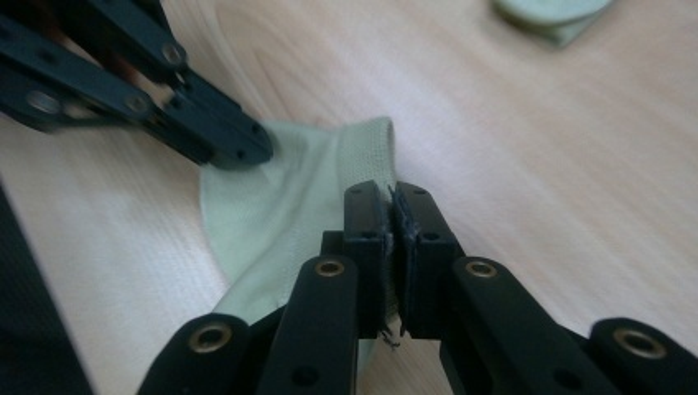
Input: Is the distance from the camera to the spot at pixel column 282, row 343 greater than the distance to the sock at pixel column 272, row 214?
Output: nope
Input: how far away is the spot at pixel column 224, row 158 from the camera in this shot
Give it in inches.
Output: 5.4 inches
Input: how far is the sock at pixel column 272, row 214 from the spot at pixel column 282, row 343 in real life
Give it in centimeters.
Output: 7.9 centimeters
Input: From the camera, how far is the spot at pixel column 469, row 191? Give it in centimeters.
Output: 15.0 centimeters
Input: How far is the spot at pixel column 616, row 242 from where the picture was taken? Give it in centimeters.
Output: 14.1 centimeters
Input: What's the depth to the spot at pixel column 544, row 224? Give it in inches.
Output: 5.7 inches
